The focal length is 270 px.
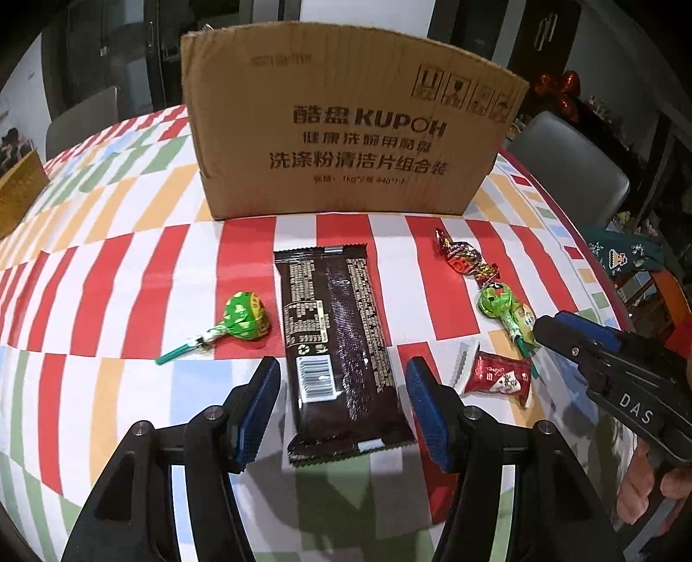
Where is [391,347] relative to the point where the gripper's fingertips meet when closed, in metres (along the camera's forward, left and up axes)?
(0.025, -0.030, 0.003)

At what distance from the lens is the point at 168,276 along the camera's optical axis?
0.164m

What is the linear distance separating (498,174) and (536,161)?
45.0cm

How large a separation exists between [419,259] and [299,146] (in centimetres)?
12.1

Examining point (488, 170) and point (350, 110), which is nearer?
point (350, 110)

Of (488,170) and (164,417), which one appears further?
(488,170)

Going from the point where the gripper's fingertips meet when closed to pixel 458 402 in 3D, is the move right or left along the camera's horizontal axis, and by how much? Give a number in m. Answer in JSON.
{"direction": "right", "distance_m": 0.039}

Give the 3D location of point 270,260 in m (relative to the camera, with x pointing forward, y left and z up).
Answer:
(0.181, 0.051, 0.023)

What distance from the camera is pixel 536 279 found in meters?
0.208

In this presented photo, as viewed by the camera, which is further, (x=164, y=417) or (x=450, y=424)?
(x=164, y=417)

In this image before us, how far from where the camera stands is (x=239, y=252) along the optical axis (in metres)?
0.182

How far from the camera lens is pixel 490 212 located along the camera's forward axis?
0.838 ft

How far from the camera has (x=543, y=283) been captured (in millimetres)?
207

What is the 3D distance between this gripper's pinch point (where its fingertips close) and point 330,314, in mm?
30

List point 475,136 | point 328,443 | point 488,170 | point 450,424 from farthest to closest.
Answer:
point 488,170, point 475,136, point 328,443, point 450,424

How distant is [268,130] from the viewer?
0.140 metres

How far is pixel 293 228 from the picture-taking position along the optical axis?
20.1cm

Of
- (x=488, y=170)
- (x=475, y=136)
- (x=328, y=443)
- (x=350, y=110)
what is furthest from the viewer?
(x=488, y=170)

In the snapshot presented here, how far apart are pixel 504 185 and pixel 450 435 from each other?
1.203 ft

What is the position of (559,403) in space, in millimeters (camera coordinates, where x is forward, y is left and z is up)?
(141, -166, -84)

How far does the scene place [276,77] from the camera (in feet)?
0.357

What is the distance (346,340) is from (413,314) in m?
0.056

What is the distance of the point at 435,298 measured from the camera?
18.0 cm

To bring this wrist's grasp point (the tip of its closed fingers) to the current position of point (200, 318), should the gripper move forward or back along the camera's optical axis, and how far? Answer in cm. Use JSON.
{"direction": "forward", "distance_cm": 2.0}

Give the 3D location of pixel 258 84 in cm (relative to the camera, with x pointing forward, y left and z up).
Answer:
(11.1, 4.8, 11.9)

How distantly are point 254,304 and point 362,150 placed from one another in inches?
4.90

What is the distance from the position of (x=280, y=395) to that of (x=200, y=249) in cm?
12.5
